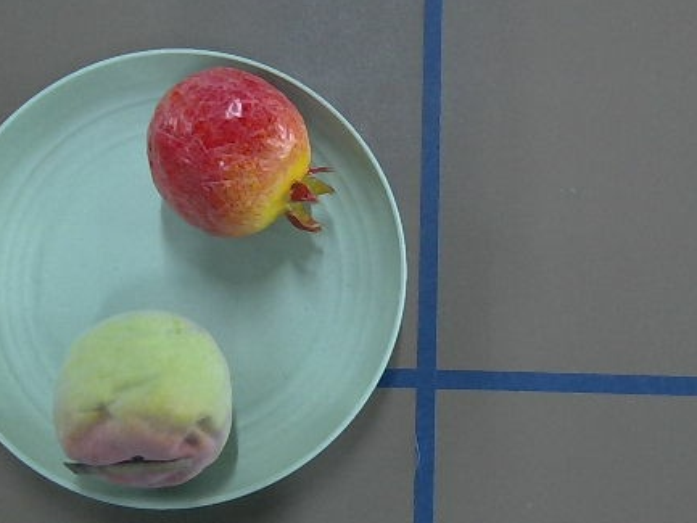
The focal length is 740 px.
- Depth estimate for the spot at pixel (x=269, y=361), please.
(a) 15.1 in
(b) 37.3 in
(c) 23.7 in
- (a)
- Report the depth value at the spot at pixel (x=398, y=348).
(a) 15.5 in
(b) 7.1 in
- (a)
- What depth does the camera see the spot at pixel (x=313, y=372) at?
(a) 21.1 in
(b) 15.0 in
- (b)
